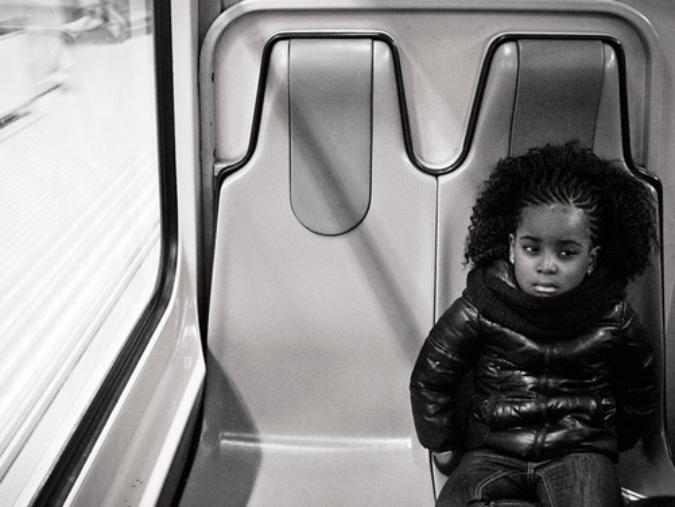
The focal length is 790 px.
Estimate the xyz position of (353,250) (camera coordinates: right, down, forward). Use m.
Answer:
(0.04, -0.01, 2.01)

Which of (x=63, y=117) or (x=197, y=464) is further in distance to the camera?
(x=63, y=117)

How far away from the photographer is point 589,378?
5.80 ft

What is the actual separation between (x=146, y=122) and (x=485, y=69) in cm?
100

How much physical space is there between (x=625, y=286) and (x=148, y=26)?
1.32 meters

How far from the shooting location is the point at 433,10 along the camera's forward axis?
1.96 m

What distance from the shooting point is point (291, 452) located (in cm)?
205

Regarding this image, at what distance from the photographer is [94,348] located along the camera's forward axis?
2.05 m

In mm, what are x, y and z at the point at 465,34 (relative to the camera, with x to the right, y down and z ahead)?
(319, -547, 1974)

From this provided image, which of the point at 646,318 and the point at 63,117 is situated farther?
the point at 63,117

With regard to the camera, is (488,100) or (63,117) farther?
(63,117)

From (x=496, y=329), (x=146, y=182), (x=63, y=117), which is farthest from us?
(x=63, y=117)

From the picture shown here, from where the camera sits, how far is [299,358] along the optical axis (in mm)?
2067

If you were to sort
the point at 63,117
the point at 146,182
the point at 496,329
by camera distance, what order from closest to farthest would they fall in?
the point at 496,329, the point at 146,182, the point at 63,117

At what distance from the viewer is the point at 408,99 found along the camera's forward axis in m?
2.00

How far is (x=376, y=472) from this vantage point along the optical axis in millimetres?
1991

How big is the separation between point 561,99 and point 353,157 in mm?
522

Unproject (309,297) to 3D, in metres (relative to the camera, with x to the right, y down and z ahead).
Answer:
(-0.07, 0.11, 2.04)

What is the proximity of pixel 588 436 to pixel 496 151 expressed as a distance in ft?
2.32

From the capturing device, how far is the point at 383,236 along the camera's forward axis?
79.2 inches

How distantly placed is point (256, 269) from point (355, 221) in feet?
0.92

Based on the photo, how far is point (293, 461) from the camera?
6.61 feet

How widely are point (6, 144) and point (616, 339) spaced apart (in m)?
3.57
